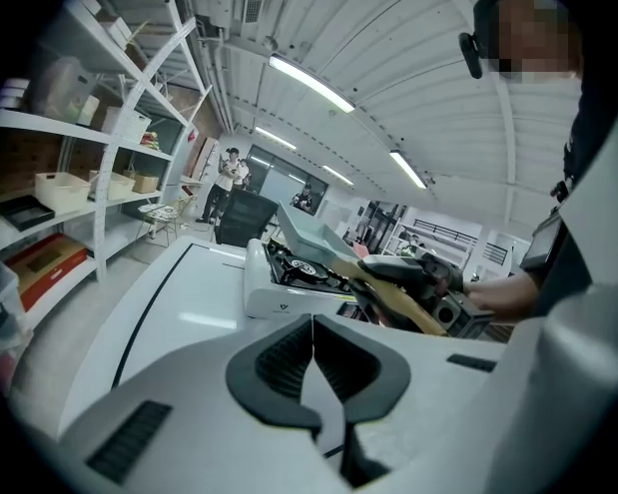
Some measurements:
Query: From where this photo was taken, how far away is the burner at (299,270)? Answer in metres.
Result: approximately 0.332 metres
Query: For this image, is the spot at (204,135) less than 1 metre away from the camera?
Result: nope
